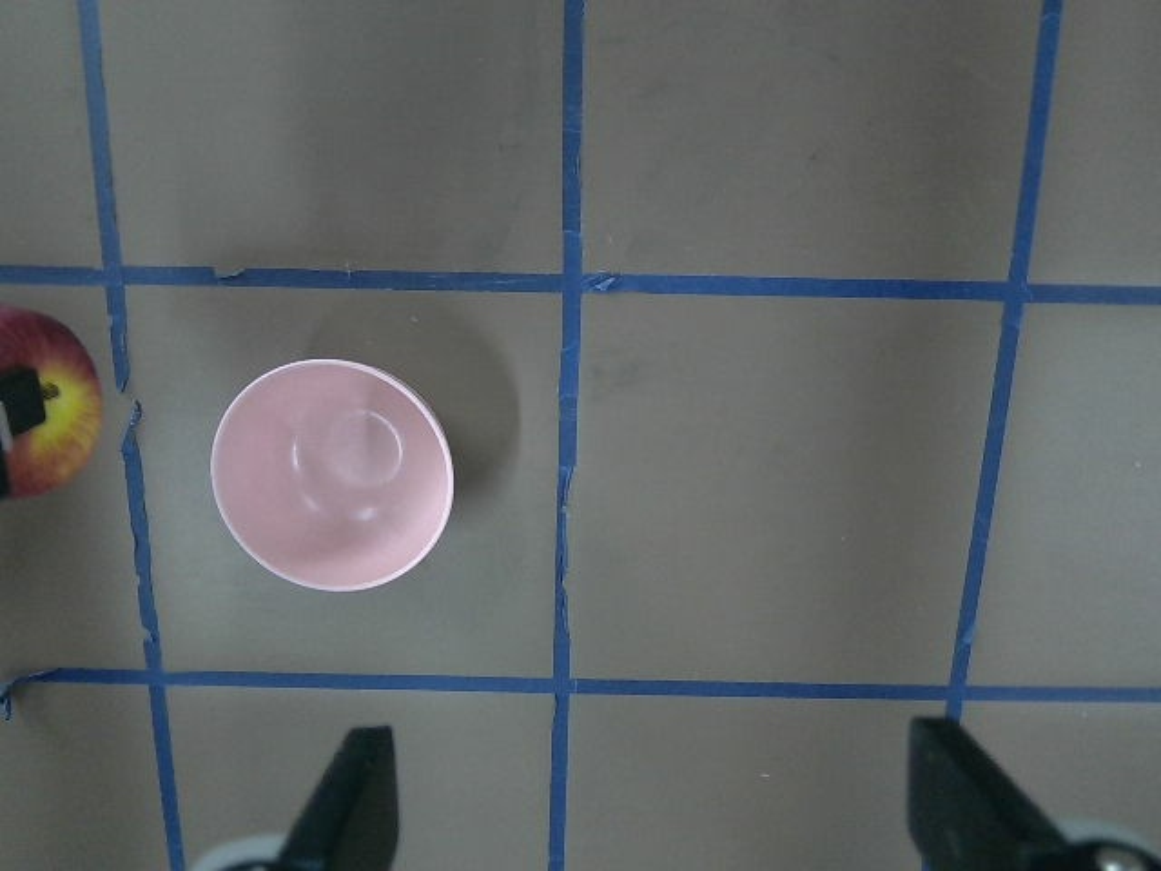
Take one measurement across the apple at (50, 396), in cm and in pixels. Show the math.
Real size ≈ 7.4 cm
Edge pixels: (50, 318), (50, 489)
Apparent size = 489 - 318 = 171 px
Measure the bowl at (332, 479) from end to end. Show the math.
Real size ≈ 11.6 cm
Edge pixels: (211, 475), (452, 475)
Apparent size = 452 - 211 = 241 px
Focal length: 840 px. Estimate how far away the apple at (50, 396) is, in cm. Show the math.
Depth = focal length × real size / apparent size = 840 × 7.4 / 171 = 36.4 cm
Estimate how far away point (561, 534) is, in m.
0.477
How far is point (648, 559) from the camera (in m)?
0.481
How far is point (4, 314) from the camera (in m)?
0.346
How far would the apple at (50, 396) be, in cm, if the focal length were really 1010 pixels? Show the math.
Depth = focal length × real size / apparent size = 1010 × 7.4 / 171 = 43.7 cm
